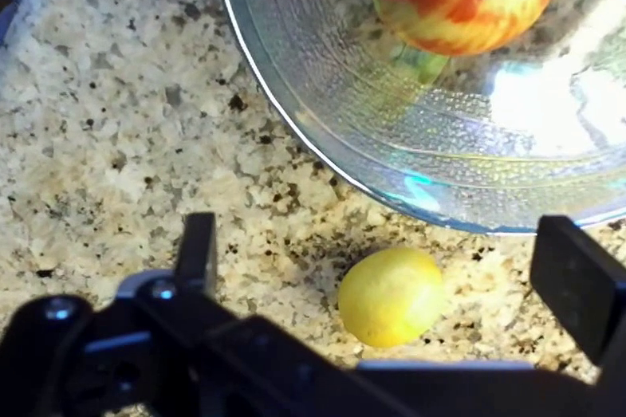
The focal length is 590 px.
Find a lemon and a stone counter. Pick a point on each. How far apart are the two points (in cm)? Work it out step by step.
Lemon: pixel (390, 297), depth ≈ 34.9 cm
Stone counter: pixel (97, 138), depth ≈ 34.4 cm
Gap across the image ≈ 19.7 cm
Depth gap = 34.9 - 34.4 = 0.5 cm
Straight-line distance = √(gap across the image² + depth gap²) = √(19.7² + 0.5²) = 19.7 cm
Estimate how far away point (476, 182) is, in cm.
29.1
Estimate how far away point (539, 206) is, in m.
0.284
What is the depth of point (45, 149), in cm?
34.5
